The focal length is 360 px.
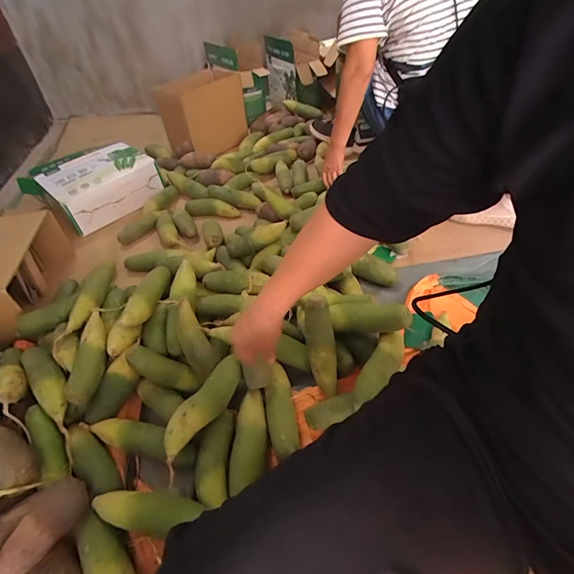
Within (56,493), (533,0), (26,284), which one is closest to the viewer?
(533,0)

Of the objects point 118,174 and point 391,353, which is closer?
point 391,353

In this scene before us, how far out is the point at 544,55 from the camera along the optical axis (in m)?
0.161

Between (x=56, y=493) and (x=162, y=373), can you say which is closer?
(x=56, y=493)

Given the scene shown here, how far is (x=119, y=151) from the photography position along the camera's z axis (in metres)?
1.394

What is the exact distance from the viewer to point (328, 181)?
4.068 ft

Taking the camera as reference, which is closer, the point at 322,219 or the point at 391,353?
the point at 322,219

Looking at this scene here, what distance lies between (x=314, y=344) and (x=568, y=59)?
0.587 metres

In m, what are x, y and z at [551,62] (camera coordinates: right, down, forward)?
(0.119, -0.101, 0.161)

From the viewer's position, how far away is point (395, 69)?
104.1 centimetres

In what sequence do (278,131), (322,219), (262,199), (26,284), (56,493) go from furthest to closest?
(278,131), (262,199), (26,284), (56,493), (322,219)

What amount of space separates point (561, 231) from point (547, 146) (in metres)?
0.045

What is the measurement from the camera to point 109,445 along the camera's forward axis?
25.66 inches

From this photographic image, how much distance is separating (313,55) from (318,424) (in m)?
1.875

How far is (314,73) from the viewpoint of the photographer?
5.957 ft

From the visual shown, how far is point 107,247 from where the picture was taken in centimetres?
119.8

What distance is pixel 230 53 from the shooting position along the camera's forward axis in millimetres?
1780

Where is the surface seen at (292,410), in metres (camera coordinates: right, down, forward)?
(0.010, 0.232, 0.671)

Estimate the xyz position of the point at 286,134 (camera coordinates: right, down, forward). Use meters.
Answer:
(-0.004, -0.736, 1.725)

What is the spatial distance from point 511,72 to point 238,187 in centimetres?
125.7

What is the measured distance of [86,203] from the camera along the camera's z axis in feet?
4.084

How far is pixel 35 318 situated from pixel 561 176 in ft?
3.162

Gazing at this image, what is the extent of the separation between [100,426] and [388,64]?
118.5cm
